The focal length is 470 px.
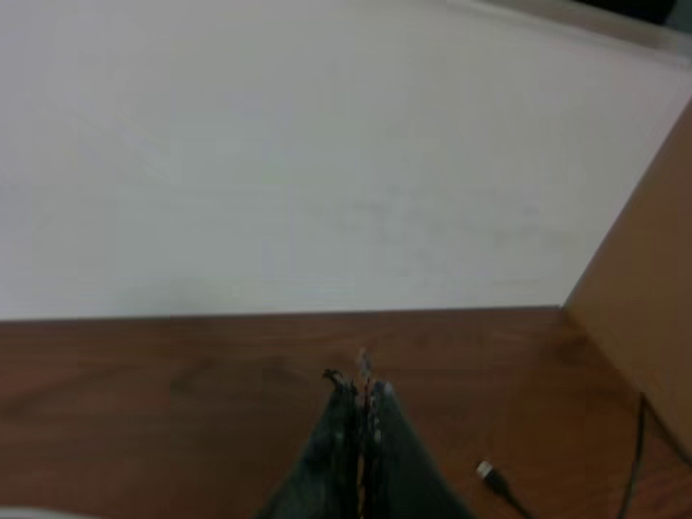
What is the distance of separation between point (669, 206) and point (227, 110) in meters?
0.517

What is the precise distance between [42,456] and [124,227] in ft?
0.655

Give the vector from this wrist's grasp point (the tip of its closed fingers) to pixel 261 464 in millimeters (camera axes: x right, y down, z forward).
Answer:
(-74, 144, 312)

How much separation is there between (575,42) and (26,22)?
0.464m

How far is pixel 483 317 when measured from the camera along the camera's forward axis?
25.72 inches

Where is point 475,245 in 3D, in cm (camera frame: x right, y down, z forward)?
(16.2, -1.7, 58.5)

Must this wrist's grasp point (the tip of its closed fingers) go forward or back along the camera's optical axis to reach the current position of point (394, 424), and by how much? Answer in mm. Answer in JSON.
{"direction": "back", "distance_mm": 21}

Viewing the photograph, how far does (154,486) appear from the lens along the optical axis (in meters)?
0.371

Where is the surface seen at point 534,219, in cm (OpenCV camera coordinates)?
(23.7, -5.0, 58.5)

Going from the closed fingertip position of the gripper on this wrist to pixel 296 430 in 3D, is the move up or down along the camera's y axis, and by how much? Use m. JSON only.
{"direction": "down", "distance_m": 0.127}

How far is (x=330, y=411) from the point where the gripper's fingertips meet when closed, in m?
0.018

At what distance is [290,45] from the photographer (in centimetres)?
37.8

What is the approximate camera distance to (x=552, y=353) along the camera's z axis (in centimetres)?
62.5

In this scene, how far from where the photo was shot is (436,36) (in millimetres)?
407

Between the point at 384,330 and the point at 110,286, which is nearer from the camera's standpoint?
the point at 110,286

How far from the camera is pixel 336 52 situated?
39.2 centimetres

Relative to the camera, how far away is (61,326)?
0.472m

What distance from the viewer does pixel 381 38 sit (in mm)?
395

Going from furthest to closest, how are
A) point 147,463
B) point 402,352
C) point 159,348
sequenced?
point 402,352, point 159,348, point 147,463

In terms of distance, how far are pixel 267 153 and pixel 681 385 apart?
1.772 ft

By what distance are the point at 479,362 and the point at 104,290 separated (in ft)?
1.416

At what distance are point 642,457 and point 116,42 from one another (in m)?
0.650

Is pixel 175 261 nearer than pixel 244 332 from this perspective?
Yes

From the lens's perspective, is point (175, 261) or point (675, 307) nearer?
point (175, 261)

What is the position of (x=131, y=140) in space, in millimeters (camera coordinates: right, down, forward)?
(-178, -99, 388)

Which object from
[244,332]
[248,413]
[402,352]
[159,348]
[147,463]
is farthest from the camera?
[402,352]

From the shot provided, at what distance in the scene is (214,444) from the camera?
0.411 m
